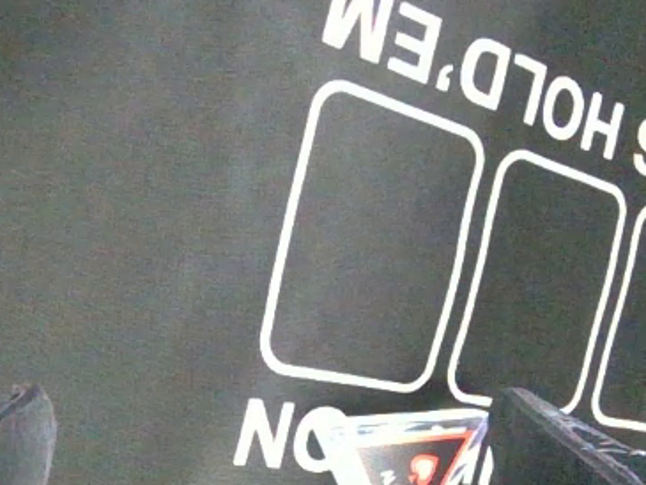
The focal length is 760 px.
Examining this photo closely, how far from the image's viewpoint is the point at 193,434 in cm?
22.7

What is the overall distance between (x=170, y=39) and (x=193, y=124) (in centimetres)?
2.4

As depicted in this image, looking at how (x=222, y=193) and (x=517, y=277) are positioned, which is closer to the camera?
(x=222, y=193)

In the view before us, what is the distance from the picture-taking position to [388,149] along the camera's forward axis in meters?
0.256

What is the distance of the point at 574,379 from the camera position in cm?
30.9

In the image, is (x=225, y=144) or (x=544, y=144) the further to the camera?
(x=544, y=144)

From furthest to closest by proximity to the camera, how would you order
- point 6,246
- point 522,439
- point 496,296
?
point 496,296, point 6,246, point 522,439

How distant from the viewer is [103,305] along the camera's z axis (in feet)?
0.693

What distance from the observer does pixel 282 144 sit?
23.7cm

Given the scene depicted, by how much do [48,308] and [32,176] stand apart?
36 millimetres

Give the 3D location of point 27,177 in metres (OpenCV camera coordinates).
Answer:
(-0.079, -0.017, 0.199)

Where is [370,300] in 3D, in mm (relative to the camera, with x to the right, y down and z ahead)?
(16, 20, 257)

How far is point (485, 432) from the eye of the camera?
282 millimetres

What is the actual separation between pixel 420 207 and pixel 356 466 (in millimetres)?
90

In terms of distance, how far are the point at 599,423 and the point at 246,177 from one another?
0.620 ft

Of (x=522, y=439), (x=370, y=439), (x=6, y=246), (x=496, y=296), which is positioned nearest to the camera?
(x=522, y=439)

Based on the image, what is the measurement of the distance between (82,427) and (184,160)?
3.24 inches

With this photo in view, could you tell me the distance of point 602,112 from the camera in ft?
1.000

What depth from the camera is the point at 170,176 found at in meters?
0.219

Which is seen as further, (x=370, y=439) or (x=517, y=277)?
(x=517, y=277)

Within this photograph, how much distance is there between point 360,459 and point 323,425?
0.056ft

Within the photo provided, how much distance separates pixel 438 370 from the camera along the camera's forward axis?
27.4 centimetres

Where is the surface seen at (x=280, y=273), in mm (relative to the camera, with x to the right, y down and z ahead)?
(-14, 10, 239)
